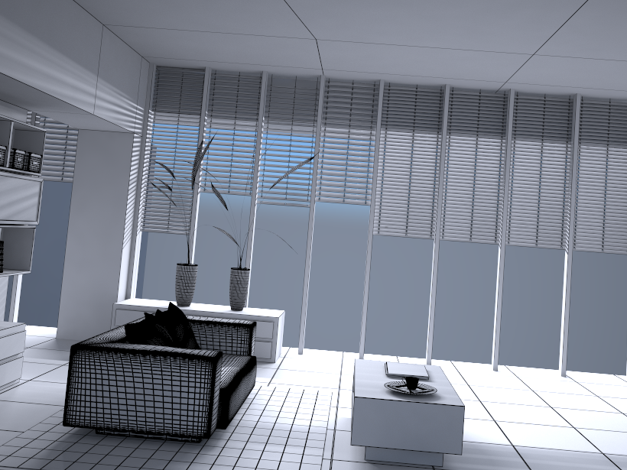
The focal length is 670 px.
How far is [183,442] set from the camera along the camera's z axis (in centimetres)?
423

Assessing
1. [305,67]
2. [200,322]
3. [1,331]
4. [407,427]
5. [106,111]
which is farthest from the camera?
[305,67]

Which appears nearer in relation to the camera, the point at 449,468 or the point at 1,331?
the point at 449,468

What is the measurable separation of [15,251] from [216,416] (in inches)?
110

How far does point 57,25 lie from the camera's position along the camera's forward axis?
5.23 metres

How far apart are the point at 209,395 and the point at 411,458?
1260mm

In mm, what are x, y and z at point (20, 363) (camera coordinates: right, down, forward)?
(-2228, 968, 5311)

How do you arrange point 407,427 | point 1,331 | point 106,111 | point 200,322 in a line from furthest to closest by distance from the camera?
point 106,111 > point 200,322 > point 1,331 > point 407,427

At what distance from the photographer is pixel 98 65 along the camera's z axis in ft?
19.9

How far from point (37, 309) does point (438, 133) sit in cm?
1109

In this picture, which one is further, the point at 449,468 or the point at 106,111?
the point at 106,111

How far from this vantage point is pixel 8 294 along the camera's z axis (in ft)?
47.0

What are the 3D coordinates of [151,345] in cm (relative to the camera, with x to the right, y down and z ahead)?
(-99, 68, 426)

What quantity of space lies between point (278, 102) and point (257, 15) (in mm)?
2100

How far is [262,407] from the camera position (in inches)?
202

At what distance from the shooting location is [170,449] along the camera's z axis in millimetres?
4077

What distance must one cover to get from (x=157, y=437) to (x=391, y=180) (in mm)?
4090

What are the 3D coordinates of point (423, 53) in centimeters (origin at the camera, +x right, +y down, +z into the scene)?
(102, -169, 611)

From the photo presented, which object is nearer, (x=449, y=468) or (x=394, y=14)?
(x=449, y=468)

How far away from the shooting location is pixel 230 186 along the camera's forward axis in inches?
297

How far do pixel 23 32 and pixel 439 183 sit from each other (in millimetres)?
4342

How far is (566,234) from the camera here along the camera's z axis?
7283mm

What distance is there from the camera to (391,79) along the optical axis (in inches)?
286
